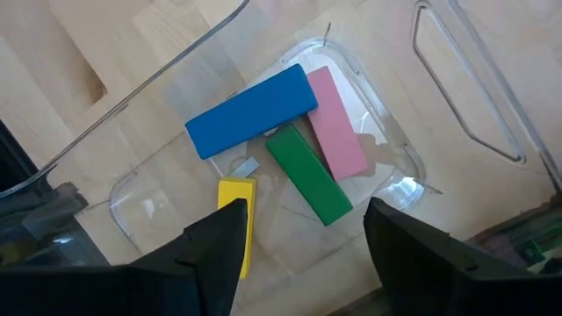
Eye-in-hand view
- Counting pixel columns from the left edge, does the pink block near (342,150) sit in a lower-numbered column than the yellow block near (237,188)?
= no
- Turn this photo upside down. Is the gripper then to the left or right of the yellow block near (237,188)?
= left
